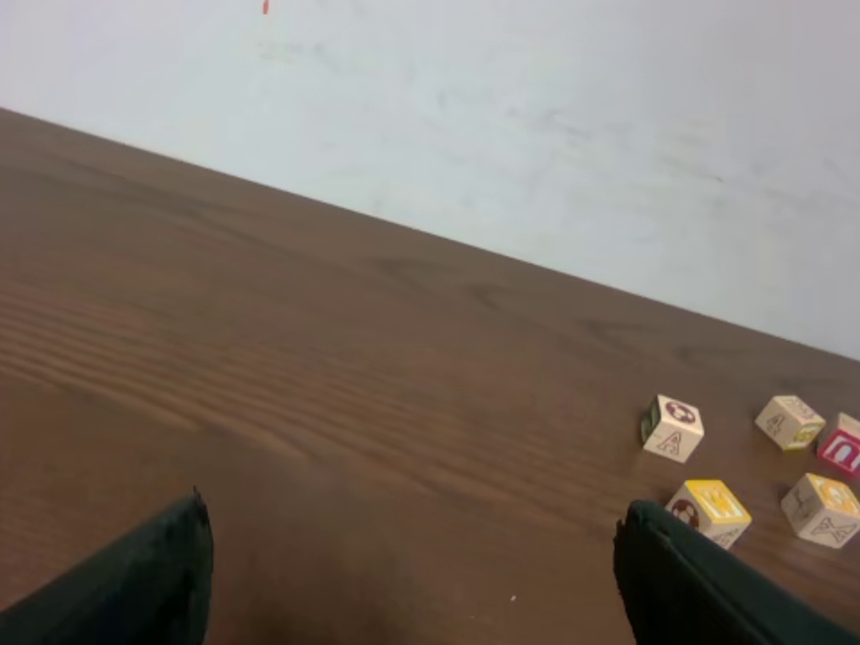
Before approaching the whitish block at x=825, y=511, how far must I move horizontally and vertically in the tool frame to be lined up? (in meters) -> You'd move 0.252 m right and 0.188 m down.
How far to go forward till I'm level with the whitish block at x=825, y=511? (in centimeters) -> That'd be 19.8 cm.
